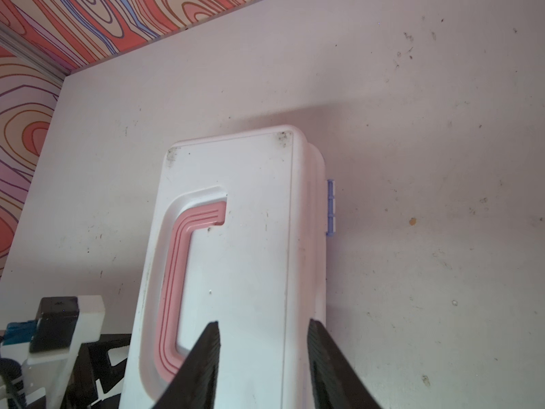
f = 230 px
(1) i need the depth for the closed white lid at 246,230
Solution: Depth: 17.0 cm.
(2) Compute the lateral displacement of the closed white lid at 246,230 from the center of the fingertips.
Solution: 0.8 cm left, more or less.
